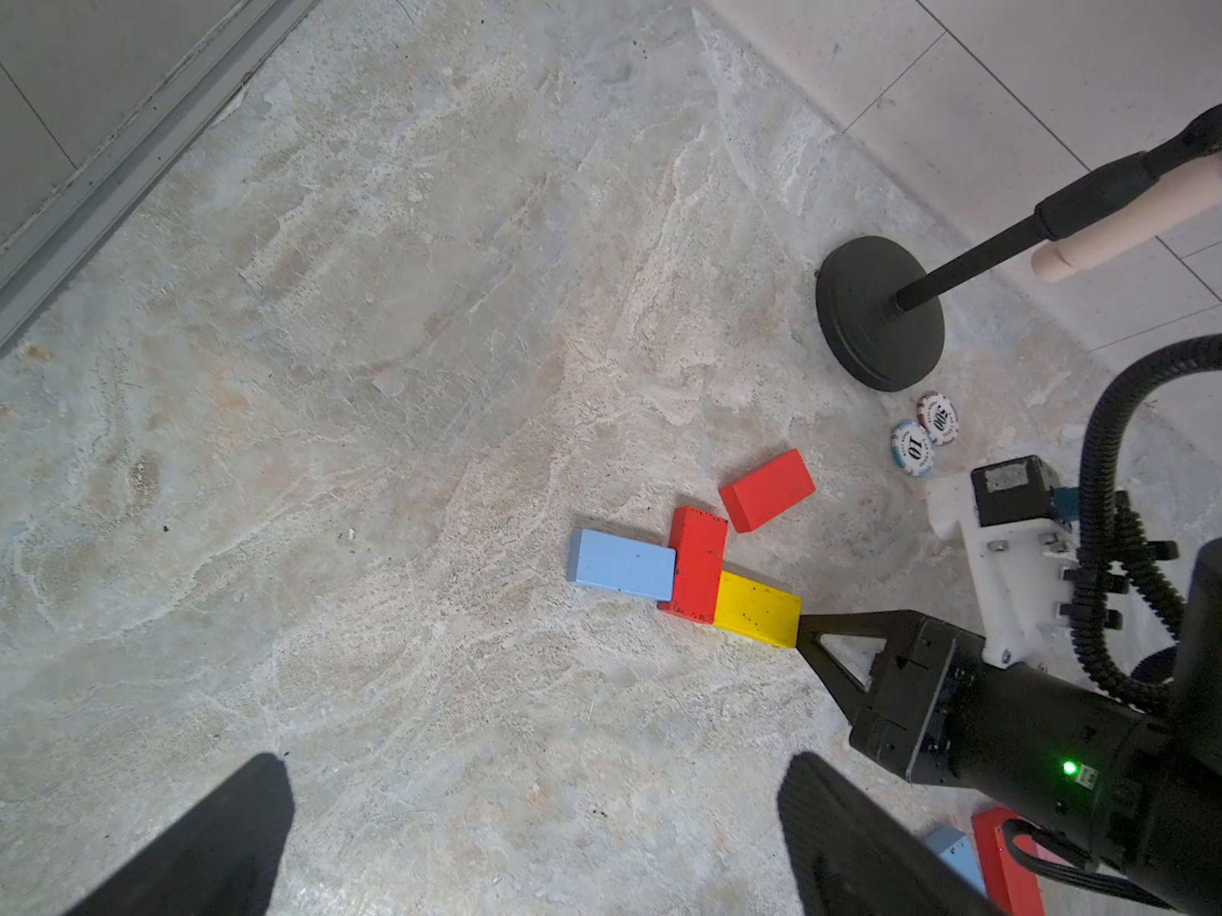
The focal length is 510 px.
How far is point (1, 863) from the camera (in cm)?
19.9
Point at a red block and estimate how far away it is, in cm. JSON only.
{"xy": [755, 498], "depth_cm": 31.3}
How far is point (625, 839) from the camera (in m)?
0.270
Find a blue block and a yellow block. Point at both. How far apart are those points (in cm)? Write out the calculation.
Blue block: pixel (622, 565), depth ≈ 28.5 cm
Yellow block: pixel (755, 610), depth ≈ 30.4 cm
Difference in the image plane ≈ 8.7 cm
Depth difference = 30.4 - 28.5 = 1.9 cm
Distance = sqrt(difference in the image plane^2 + depth difference^2) = sqrt(8.7^2 + 1.9^2) = 8.9 cm
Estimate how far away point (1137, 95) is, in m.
0.348
